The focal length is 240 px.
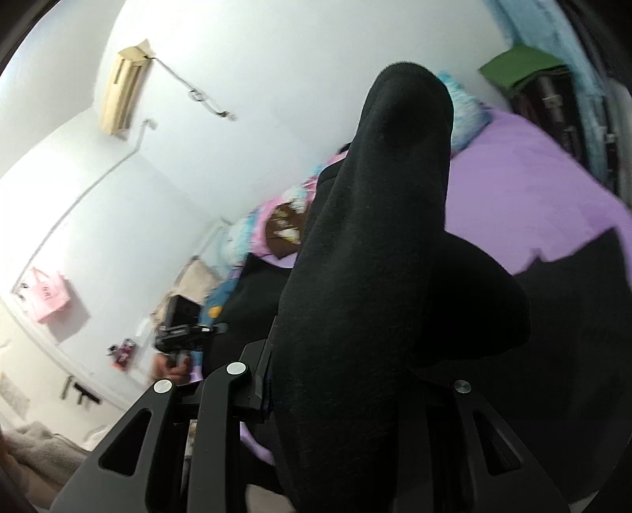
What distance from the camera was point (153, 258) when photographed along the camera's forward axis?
1595mm

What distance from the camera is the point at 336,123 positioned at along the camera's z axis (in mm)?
1201

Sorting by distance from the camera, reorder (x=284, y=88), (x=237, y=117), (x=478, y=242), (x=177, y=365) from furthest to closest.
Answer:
(x=237, y=117), (x=284, y=88), (x=478, y=242), (x=177, y=365)

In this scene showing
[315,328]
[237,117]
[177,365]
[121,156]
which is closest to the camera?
[315,328]

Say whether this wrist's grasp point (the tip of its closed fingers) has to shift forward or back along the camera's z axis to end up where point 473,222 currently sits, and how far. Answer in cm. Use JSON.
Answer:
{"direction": "forward", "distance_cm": 40.5}

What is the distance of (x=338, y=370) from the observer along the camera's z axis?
0.065m

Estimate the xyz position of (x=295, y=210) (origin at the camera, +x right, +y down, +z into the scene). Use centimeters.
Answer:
(-8.1, -29.8, 131.5)

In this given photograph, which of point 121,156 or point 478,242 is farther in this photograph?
point 121,156

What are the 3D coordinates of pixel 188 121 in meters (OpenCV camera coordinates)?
(-0.874, -1.031, 1.357)

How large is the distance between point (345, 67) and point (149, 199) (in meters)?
1.787

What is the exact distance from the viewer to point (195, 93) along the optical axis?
1182 mm

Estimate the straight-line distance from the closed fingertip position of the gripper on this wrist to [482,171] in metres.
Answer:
0.786

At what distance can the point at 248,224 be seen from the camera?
156.6 centimetres

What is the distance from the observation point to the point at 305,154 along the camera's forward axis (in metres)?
1.391

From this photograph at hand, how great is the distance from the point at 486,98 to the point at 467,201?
84.1cm

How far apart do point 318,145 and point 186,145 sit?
1.033 m

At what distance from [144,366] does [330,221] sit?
175.8 centimetres

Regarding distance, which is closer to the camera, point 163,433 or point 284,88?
point 163,433

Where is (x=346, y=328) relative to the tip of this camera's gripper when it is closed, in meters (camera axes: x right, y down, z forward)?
(0.009, -0.018, -0.061)

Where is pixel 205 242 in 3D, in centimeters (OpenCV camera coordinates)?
(-87.5, -18.4, 188.5)

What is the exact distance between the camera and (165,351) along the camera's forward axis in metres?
0.348

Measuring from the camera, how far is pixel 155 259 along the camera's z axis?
5.257 feet

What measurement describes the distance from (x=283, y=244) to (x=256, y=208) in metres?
0.539

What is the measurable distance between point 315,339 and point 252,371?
0.030 meters

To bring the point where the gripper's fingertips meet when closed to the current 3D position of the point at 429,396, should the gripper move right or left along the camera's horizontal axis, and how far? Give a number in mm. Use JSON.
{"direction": "right", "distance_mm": 38}

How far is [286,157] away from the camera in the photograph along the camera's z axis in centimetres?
143.5

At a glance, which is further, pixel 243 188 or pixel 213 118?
pixel 243 188
